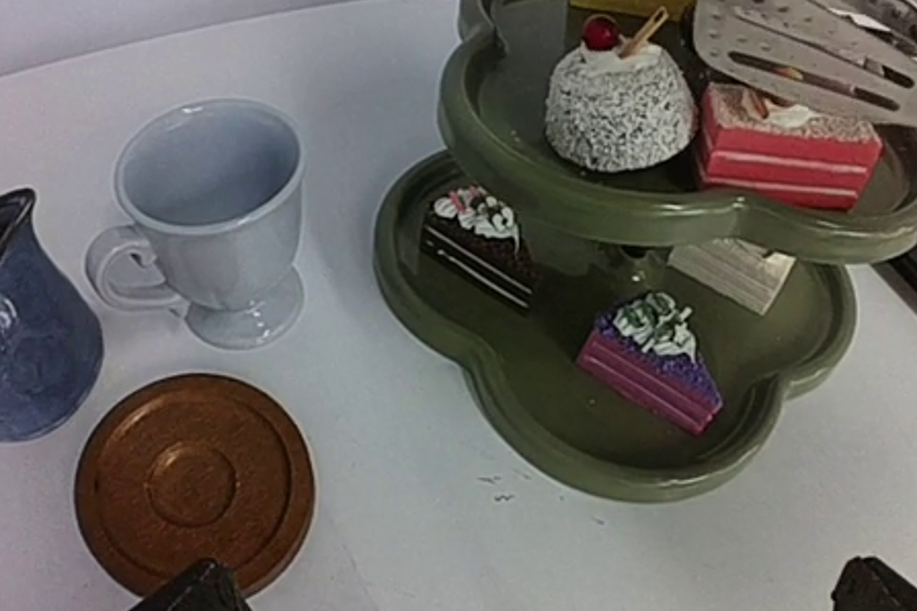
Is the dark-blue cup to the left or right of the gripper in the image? left
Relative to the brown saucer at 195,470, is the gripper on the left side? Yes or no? No
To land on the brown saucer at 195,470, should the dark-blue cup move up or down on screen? down
